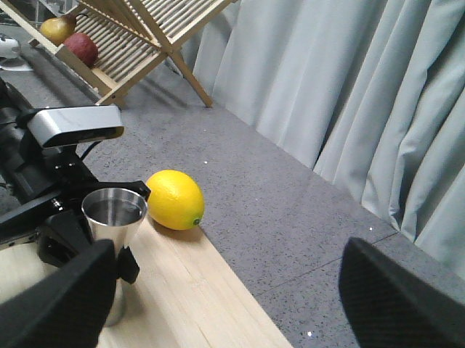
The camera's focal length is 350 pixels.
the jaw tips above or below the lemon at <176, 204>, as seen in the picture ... below
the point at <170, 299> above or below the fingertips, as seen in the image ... below
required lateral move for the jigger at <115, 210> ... left
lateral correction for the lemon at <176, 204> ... left
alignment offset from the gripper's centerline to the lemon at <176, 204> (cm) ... left 6.2, down 11.0
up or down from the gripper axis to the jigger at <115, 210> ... down
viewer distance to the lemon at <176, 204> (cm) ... 39.9
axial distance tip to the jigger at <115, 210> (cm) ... 15.0
